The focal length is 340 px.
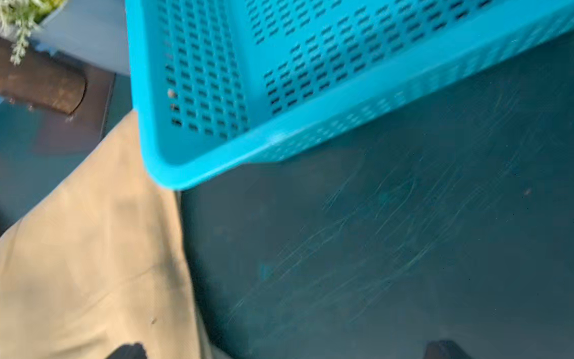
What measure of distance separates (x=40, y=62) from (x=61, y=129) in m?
0.09

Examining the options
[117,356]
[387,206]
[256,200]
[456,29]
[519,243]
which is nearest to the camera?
[117,356]

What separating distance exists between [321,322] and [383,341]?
4.2cm

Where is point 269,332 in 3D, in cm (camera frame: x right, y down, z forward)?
(-1.3, 10.6, 25.3)

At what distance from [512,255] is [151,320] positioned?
0.25 m

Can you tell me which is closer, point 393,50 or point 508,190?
point 508,190

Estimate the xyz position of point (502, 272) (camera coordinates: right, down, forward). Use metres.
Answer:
(0.124, 0.050, 0.202)

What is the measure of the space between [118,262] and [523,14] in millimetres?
320

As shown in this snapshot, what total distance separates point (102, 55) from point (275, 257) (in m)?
0.24

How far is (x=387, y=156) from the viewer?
246 mm

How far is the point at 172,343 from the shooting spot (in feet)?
0.83

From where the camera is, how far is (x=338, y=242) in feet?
0.81

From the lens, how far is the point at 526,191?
20.6cm

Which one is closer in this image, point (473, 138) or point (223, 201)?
point (473, 138)

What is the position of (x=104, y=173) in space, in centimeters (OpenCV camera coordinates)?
(-18.8, -0.6, 34.5)

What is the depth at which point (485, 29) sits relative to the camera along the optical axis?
0.485ft

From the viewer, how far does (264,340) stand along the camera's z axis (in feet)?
0.83

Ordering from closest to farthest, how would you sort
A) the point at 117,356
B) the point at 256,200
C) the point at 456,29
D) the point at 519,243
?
the point at 117,356, the point at 456,29, the point at 519,243, the point at 256,200

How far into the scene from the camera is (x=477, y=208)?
21.5cm

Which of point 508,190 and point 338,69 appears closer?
point 508,190

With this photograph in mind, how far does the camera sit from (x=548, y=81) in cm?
21.4

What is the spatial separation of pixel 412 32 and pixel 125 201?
28.0cm

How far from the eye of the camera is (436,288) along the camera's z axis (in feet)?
0.70
